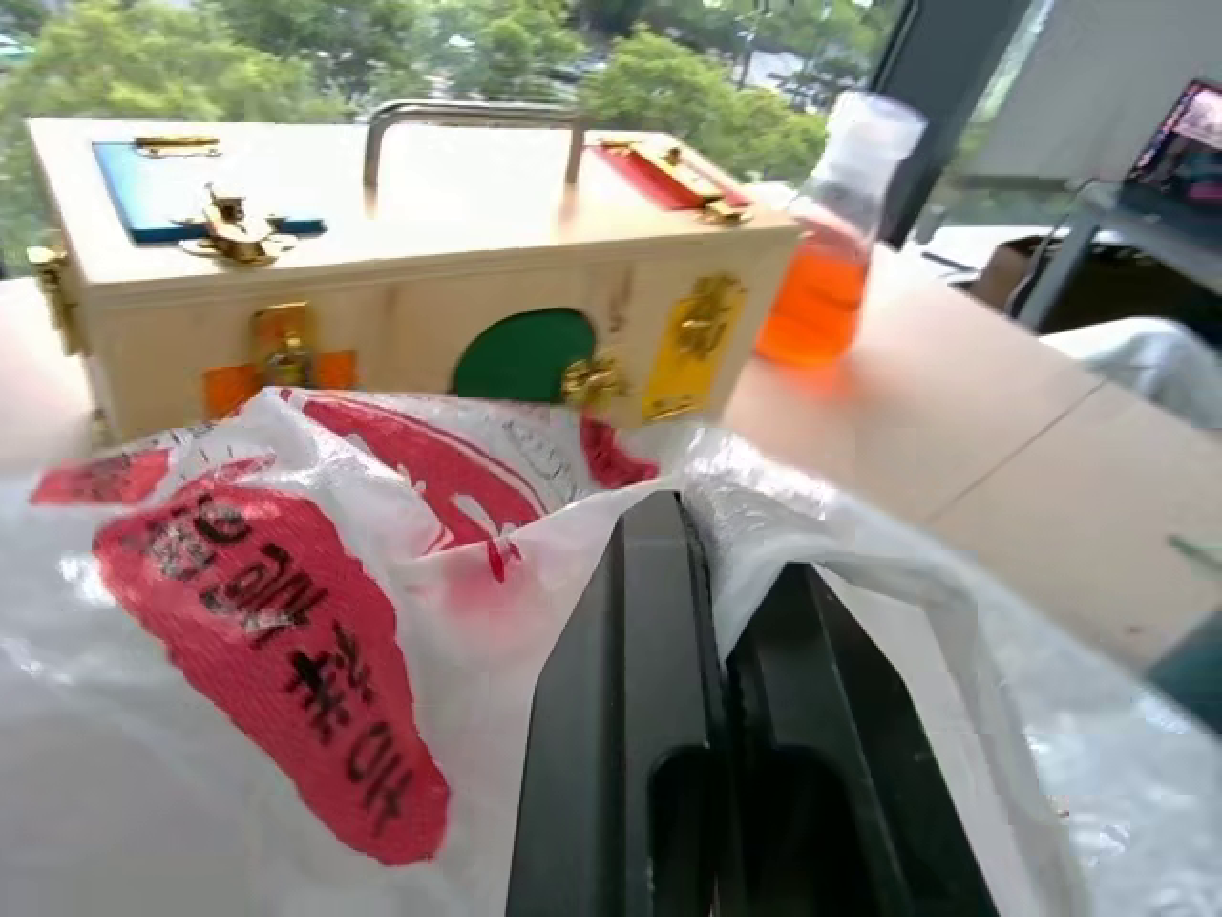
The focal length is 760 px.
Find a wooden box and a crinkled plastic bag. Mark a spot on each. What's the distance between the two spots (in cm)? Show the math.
Wooden box: pixel (482, 276), depth ≈ 25.7 cm
Crinkled plastic bag: pixel (252, 572), depth ≈ 10.5 cm
Difference across the image ≈ 7.9 cm
Depth difference = 25.7 - 10.5 = 15.2 cm
Straight-line distance = √(difference across the image² + depth difference²) = √(7.9² + 15.2²) = 17.1 cm
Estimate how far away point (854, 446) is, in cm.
41.9
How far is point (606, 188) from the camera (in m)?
0.318
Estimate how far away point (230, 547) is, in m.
0.107
